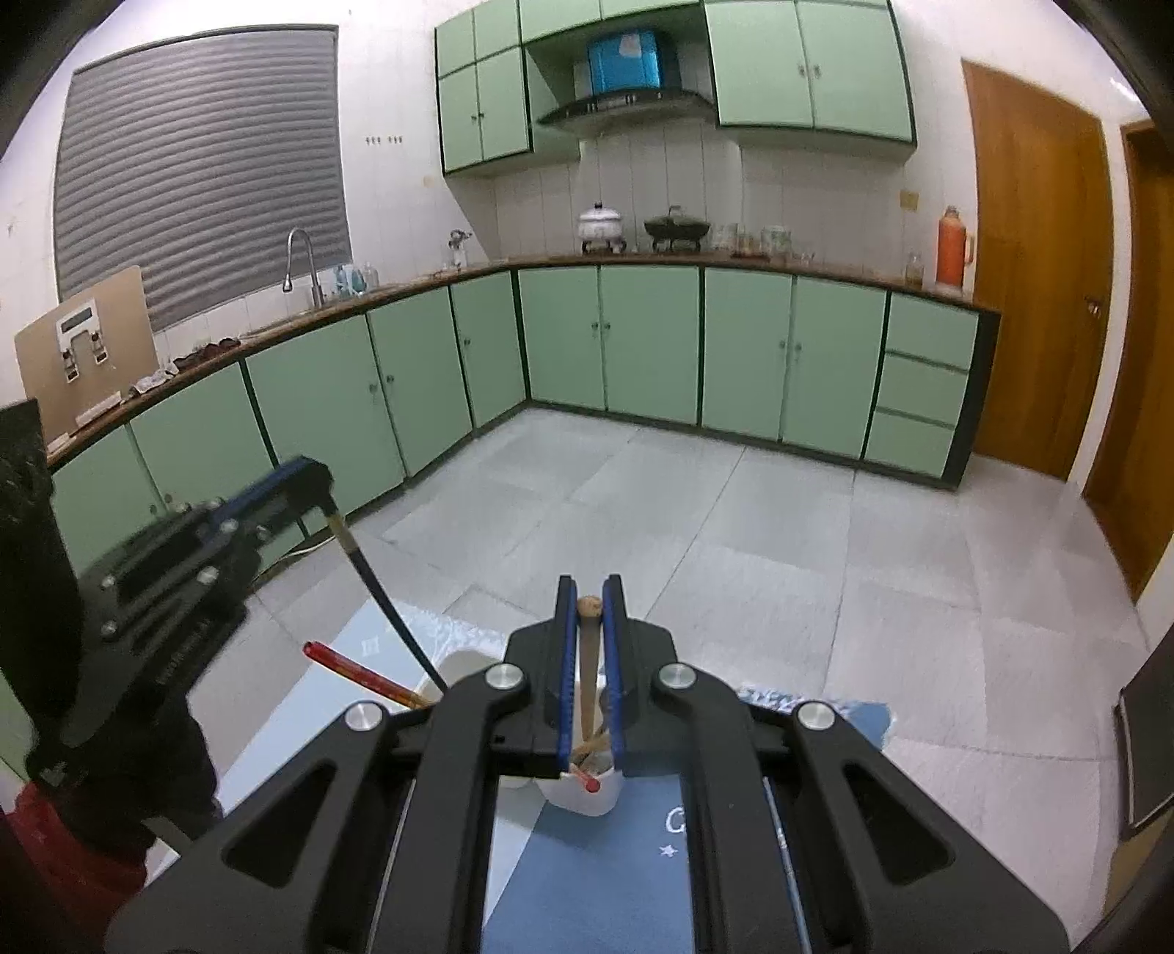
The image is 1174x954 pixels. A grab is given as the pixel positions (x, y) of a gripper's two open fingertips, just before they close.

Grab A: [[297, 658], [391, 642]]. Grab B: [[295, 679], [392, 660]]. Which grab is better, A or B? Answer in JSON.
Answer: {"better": "B", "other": "slips"}

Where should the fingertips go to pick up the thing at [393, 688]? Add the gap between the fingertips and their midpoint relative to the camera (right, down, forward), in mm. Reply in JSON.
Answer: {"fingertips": [[354, 689], [354, 652]], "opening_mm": 31, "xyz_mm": [-147, 120, 238]}

